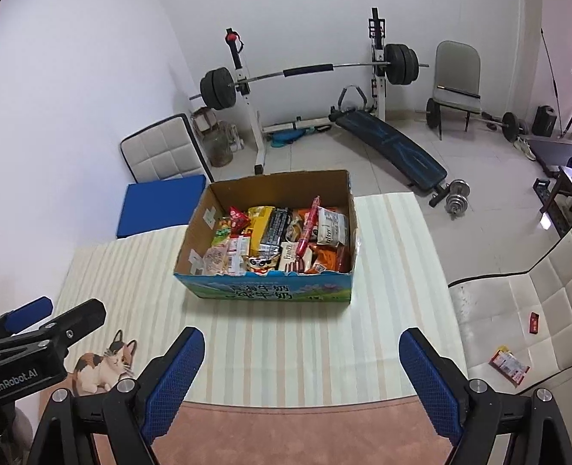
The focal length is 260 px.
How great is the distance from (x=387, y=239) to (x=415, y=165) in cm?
117.8

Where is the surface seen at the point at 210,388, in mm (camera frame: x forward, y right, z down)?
(409, -143, 281)

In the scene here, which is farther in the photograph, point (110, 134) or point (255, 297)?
point (110, 134)

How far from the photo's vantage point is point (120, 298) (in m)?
0.587

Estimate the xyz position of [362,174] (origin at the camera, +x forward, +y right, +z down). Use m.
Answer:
(1.678, 0.503, -0.391)

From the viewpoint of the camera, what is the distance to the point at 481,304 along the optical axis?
617 mm

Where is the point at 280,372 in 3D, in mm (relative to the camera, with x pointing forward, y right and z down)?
(408, -12, 239)

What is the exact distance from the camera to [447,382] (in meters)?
0.067

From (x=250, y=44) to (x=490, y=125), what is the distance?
2217 mm

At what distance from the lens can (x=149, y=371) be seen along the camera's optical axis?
0.078m

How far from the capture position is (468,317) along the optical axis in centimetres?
60.8

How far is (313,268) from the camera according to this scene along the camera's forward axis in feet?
1.488

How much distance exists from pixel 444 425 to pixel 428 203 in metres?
1.573

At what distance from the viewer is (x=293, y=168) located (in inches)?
73.62

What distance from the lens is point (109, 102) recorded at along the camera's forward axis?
0.949 meters

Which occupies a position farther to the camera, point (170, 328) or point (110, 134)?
point (110, 134)

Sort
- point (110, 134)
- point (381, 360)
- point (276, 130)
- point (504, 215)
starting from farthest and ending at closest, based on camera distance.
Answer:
point (276, 130) → point (504, 215) → point (110, 134) → point (381, 360)

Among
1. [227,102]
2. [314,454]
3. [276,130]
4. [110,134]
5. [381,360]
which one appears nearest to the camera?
[314,454]

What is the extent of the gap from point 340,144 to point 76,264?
186.3 cm

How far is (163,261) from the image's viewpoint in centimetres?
63.0

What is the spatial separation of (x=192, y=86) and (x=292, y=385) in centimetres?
217.3

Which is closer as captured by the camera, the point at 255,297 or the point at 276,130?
the point at 255,297

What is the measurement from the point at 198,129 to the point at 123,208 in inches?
40.27
